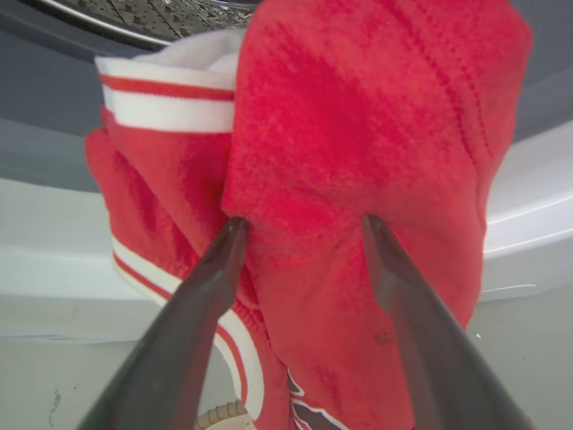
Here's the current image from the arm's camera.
The picture puts the spot at pixel (510, 181) at a depth of 5.0 in.
Between the spot at pixel (60, 365) and the spot at pixel (510, 181), the distance is 21.1 in.
The distance of the spot at pixel (533, 119) from the spot at pixel (5, 291) is about 10.2 in.
The Euclidean distance from the spot at pixel (568, 135) to the spot at pixel (49, 145) measures 7.3 in.
Comparing the spot at pixel (533, 119) with the spot at pixel (5, 291), the nearer to the camera is the spot at pixel (533, 119).
Between the spot at pixel (60, 365) and the spot at pixel (568, 135), the object deeper in the scene is the spot at pixel (60, 365).
Along the camera's viewing axis, the spot at pixel (49, 145) is 4.1 in out.
From where the picture was taken, the spot at pixel (550, 356) is about 13.7 in away.
